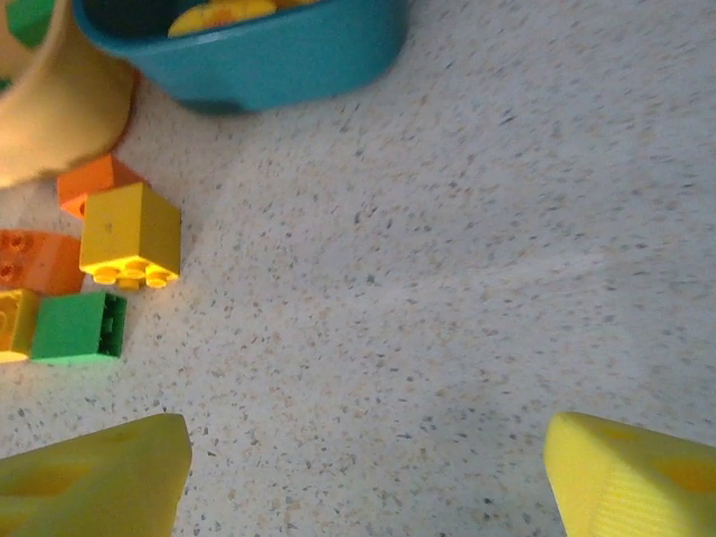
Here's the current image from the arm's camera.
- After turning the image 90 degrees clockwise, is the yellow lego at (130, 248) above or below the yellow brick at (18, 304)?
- Below.
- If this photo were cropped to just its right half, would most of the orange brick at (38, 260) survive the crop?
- No.
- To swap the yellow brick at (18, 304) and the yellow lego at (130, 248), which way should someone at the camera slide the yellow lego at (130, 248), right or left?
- Left.
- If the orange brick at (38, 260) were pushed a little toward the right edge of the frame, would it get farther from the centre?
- No.
